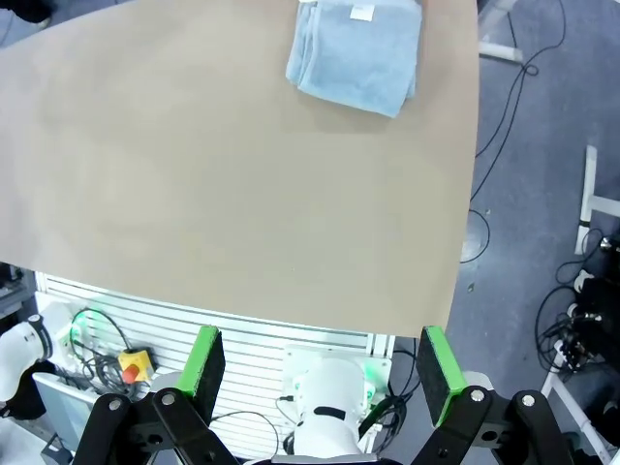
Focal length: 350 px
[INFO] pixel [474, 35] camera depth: 46.1 centimetres
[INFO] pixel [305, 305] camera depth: 58.9 centimetres
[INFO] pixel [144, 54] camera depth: 53.8 centimetres
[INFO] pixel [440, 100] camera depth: 49.2 centimetres
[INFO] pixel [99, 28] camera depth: 53.6 centimetres
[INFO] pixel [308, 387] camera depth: 67.9 centimetres
